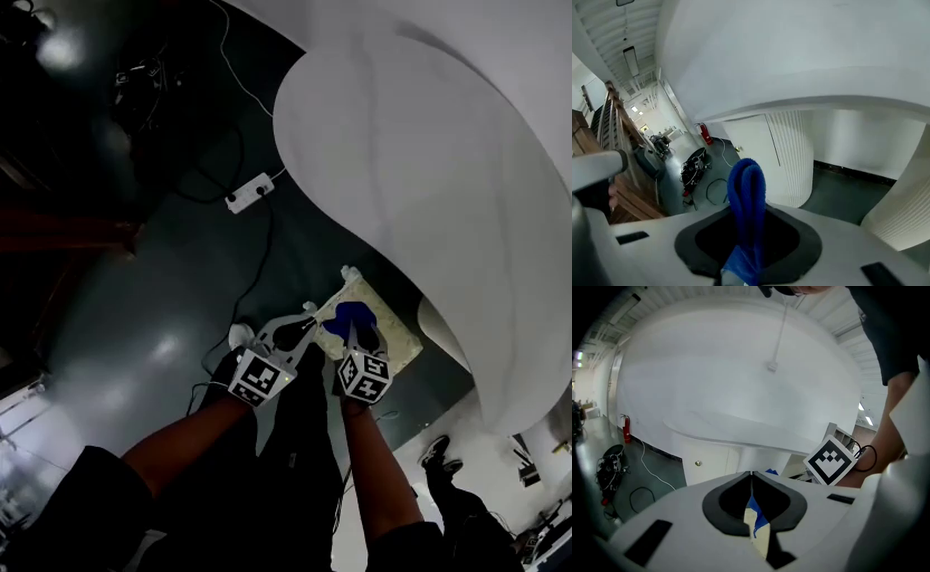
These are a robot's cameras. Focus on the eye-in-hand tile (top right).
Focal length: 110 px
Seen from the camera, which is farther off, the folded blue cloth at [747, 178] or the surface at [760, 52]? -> Between the folded blue cloth at [747, 178] and the surface at [760, 52], the more distant from the lens is the surface at [760, 52].
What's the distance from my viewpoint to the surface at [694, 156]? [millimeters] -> Looking through the camera, the surface at [694, 156] is about 1608 mm away.
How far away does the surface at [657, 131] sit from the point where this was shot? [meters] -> From the viewpoint of this photo, the surface at [657, 131] is 4.484 m away.
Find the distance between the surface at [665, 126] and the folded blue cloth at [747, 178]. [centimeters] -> The distance from the surface at [665, 126] to the folded blue cloth at [747, 178] is 647.4 cm.
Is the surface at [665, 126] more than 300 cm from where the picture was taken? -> Yes
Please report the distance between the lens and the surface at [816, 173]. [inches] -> The z-distance from the camera to the surface at [816, 173] is 31.5 in.
